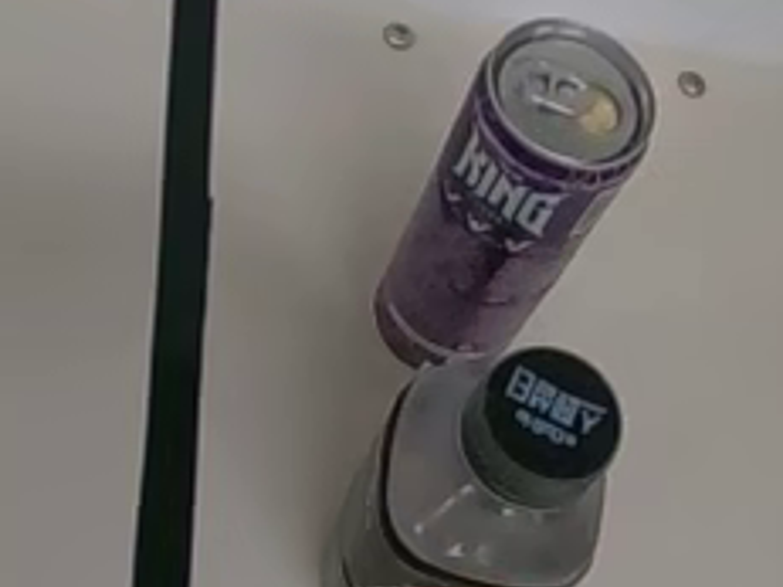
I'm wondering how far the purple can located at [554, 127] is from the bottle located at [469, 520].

About 12.4 cm

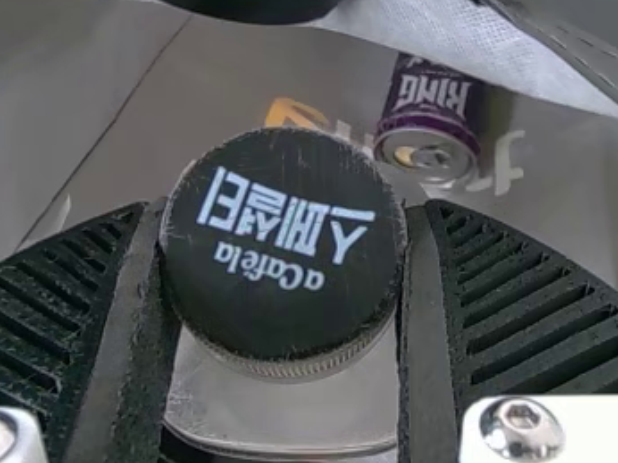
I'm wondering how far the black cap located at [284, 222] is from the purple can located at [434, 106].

About 25.6 cm

